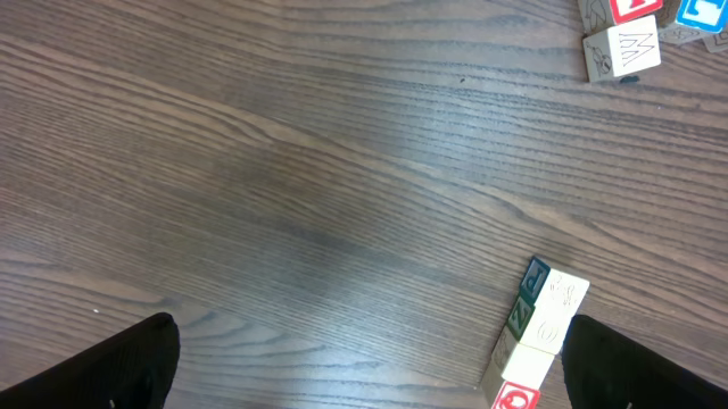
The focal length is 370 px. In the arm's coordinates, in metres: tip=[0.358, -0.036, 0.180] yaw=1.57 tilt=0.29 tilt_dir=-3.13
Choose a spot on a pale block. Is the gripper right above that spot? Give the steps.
Pale block: at (620, 49)
Spot straight below the gripper: (364, 208)
Error right in the picture ≈ 0.158 m
Error up in the picture ≈ 0.110 m
Picture right, in the arm's axes = (cos(yaw), sin(yaw)) = (cos(1.57), sin(1.57)) = (0.001, 1.000)
Picture up, in the arm's axes = (-sin(yaw), cos(yaw)) = (-1.000, 0.001)
Move = error right * picture right + error up * picture up = 0.158 * (0.001, 1.000) + 0.110 * (-1.000, 0.001) = (-0.110, 0.158) m
Target = tip + move = (0.358, -0.036) + (-0.110, 0.158) = (0.248, 0.122) m
Length of the move = sqrt((-0.110)^2 + 0.158^2) = 0.193 m
Lined up (within 0.02 m)? 0.193 >= 0.02, so no
